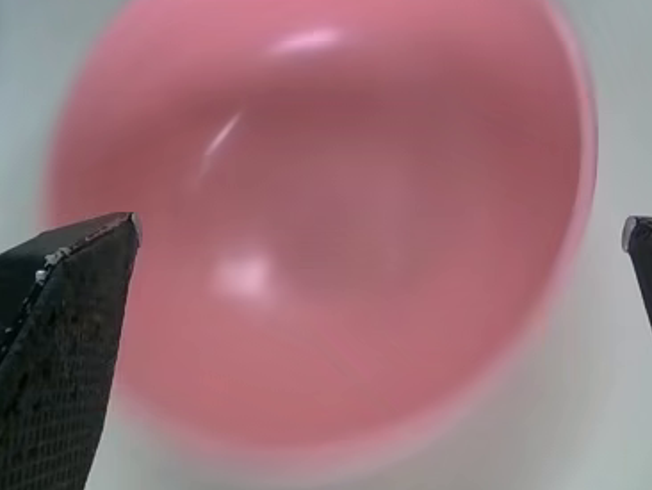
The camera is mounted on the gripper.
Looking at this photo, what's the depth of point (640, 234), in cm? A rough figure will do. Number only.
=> 10
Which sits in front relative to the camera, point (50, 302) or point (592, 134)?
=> point (50, 302)
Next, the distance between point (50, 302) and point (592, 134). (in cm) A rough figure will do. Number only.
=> 11
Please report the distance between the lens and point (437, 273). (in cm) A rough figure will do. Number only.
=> 18
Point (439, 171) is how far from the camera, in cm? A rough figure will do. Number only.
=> 19
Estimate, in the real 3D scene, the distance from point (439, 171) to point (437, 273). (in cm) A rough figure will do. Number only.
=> 3
